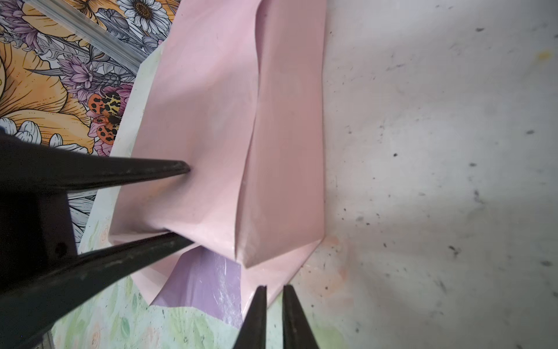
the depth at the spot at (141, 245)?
8 cm

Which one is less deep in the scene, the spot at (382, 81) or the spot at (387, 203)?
the spot at (387, 203)

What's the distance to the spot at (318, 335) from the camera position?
12 cm

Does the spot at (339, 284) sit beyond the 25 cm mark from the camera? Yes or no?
no

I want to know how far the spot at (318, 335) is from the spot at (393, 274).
6 cm

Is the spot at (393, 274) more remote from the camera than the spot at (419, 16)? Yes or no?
no

